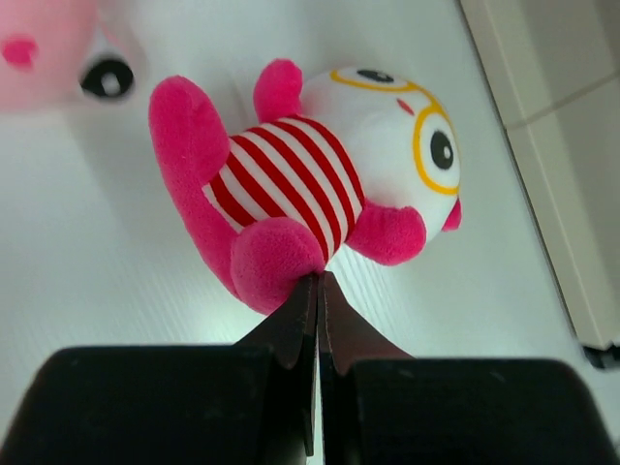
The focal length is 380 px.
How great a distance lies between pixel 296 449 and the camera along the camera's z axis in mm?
72

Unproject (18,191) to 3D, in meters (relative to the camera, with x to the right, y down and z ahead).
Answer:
(-0.175, -0.025, 0.221)

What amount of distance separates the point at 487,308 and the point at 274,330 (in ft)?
0.998

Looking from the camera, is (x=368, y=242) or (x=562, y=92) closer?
(x=368, y=242)

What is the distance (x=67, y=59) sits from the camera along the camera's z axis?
19.3 centimetres

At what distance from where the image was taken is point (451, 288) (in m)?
0.326

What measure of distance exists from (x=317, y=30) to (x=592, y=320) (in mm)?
354

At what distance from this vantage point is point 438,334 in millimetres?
322

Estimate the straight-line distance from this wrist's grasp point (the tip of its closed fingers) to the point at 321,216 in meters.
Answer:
0.029

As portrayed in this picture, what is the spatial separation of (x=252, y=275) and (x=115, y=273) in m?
0.148

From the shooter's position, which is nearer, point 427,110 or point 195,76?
point 427,110

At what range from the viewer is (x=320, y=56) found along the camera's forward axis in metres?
0.283

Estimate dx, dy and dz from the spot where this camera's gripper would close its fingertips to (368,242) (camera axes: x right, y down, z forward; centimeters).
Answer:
(2.5, -1.4, 3.7)

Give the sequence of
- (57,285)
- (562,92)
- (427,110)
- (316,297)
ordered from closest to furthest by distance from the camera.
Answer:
1. (316,297)
2. (427,110)
3. (57,285)
4. (562,92)

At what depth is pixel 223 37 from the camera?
0.259 meters

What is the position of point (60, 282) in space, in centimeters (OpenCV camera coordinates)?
(-15.5, 3.0, 22.9)

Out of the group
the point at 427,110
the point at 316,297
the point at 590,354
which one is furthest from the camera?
the point at 590,354

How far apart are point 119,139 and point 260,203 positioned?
0.466 feet

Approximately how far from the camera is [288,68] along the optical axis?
20.5 centimetres

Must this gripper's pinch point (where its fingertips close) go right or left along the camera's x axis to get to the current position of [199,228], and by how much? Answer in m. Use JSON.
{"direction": "left", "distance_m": 0.047}

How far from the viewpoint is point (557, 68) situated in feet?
1.080

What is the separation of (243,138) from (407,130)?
8.6cm

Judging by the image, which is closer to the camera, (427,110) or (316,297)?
(316,297)

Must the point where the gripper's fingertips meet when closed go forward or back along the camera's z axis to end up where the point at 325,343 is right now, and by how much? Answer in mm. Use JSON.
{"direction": "back", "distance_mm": 70}

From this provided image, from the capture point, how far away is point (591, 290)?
1.140 feet

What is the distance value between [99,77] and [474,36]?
0.958ft

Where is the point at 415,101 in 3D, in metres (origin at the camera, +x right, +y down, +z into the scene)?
(0.055, -0.072, 0.205)
